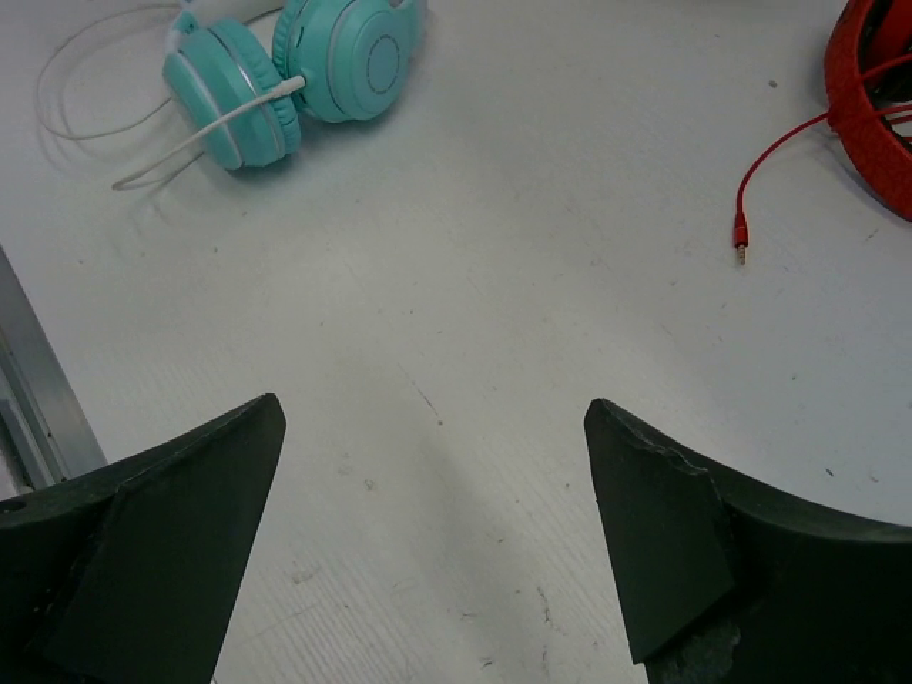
If the box drawn around the ear cup at [220, 67] is expanded until it covers the red headphones at [869, 57] too, which vertical edge of the box stays where it was, the left or right one? Left.
If you're looking at the ear cup at [220, 67] in the image and want to look at the red headphones at [869, 57] next, which way do you shift your gaze, right or left? Right.
